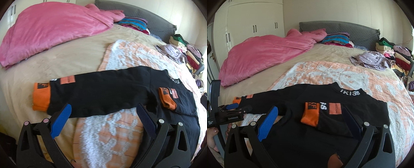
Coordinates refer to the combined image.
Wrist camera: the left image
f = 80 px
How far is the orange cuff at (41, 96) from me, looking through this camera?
0.14 m
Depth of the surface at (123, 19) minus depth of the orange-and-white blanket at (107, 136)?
1.09 m
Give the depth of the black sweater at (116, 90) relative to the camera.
0.20 m
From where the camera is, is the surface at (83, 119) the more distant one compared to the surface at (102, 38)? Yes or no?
no
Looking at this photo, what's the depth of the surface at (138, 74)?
0.25 m
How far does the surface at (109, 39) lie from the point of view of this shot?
0.50 m
